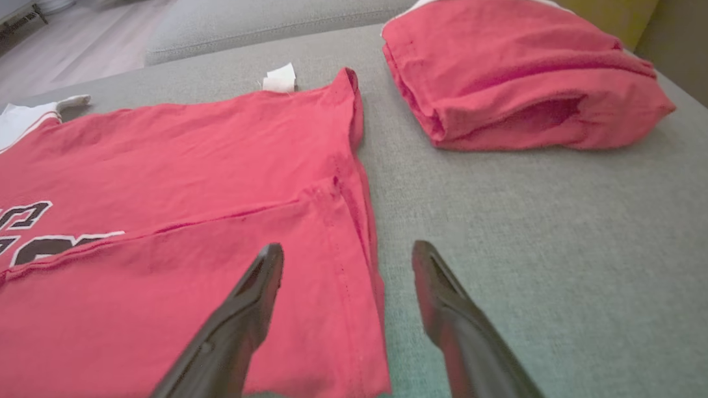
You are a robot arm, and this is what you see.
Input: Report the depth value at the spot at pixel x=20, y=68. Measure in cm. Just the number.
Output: 166.1
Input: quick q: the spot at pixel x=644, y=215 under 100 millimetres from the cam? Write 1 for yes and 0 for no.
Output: 0
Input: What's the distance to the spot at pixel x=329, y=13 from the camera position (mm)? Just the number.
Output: 539
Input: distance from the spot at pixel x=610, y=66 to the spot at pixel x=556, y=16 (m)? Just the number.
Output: 0.075
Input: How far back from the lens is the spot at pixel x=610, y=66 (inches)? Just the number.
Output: 8.4
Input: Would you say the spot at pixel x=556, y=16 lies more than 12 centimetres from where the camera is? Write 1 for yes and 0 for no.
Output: 1
